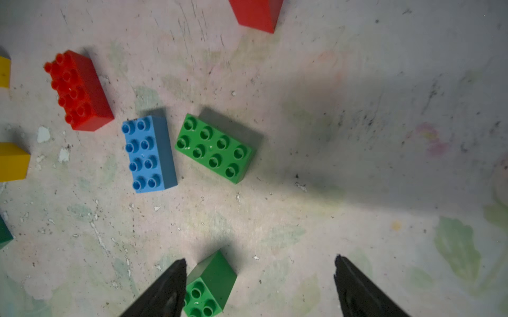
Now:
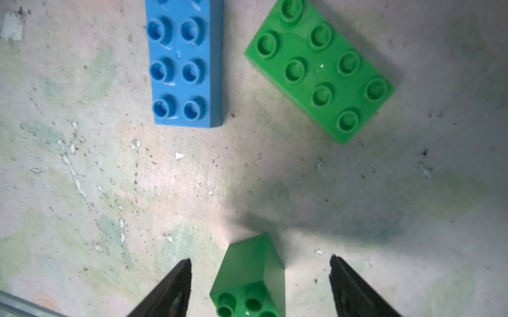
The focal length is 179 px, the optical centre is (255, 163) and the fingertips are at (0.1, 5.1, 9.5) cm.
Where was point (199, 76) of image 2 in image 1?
[153, 164]
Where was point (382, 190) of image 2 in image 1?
[280, 205]
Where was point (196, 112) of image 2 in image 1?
[154, 183]
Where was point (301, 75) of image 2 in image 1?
[201, 154]
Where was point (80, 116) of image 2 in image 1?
[99, 196]
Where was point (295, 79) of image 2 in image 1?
[198, 156]
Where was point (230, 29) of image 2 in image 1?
[172, 132]
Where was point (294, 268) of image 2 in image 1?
[243, 274]
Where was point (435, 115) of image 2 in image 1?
[293, 153]
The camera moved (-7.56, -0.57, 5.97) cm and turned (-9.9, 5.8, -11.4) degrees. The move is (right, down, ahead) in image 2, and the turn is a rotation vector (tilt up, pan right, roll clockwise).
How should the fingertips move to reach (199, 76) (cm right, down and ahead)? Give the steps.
In image 1: (153, 164)
Lens distortion: small
With the camera's turn undone = (153, 164) rotated by (9.9, -5.8, 11.4) degrees = (130, 108)
Parallax in x = 130 − 199 = -69 px
Pixels from centre = 130 − 255 = -125 px
Depth = (focal length × move right − pixels from centre × move ahead) ÷ parallax = (179 × (-7.56) − (-125) × 5.97) ÷ (-69) = (-1353.24 − (-746.25)) ÷ (-69) = -606.99 ÷ (-69) = 8.8 cm
Right of the camera ≈ -2.8 cm
Down from the camera ≈ -4.0 cm
From the fingertips = (right, down, depth) − fingertips = (-2.8, -4.0, 8.8) − (0.1, 5.1, 9.5) = (-2.9, -9.1, -0.7) cm
Between the fingers? no
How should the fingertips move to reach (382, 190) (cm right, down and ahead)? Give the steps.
In image 1: (280, 205)
Lens distortion: small
With the camera's turn undone = (280, 205) rotated by (9.9, -5.8, 11.4) degrees = (256, 176)
Parallax in x = 256 − 382 = -126 px
Pixels from centre = 256 − 255 = 1 px
Depth = (focal length × move right − pixels from centre × move ahead) ÷ parallax = (179 × (-7.56) − 1 × 5.97) ÷ (-126) = (-1353.24 − 5.97) ÷ (-126) = -1359.21 ÷ (-126) = 10.8 cm
Right of the camera = (x − centre x) × depth ÷ focal length = (382 − 255) × 10.8 ÷ 179 = 7.7 cm
Down from the camera = (y − centre y) × depth ÷ focal length = (190 − 163) × 10.8 ÷ 179 = 1.6 cm
From the fingertips = (right, down, depth) − fingertips = (7.7, 1.6, 10.8) − (0.1, 5.1, 9.5) = (7.6, -3.5, 1.3) cm
Between the fingers? no
